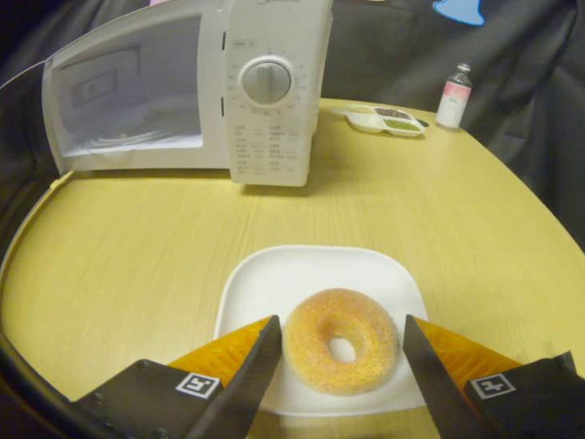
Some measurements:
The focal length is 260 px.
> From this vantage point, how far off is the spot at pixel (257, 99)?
20.0 cm
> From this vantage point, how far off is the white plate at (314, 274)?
19.5 cm
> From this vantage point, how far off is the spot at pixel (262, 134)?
22.8 cm
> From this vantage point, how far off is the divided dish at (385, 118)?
44.4 cm
